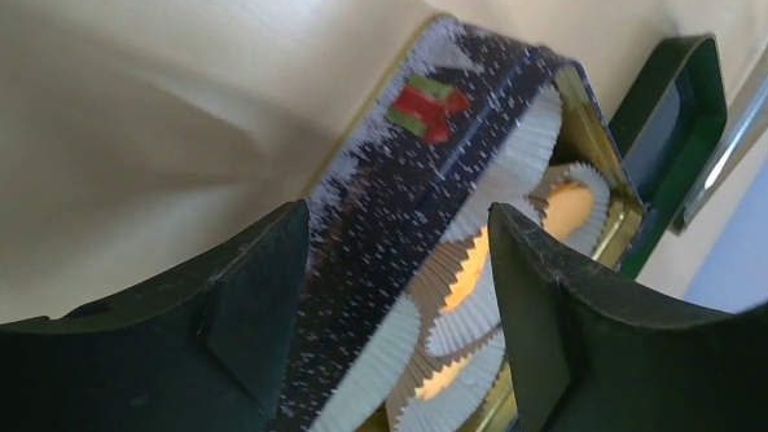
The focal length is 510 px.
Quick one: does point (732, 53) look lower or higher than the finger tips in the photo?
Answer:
Point (732, 53) is higher in the photo.
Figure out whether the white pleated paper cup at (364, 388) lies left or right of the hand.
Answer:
For the white pleated paper cup at (364, 388), it's left.
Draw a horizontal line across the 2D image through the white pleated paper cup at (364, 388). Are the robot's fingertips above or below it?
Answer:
In the 2D image, the robot's fingertips are above the white pleated paper cup at (364, 388).
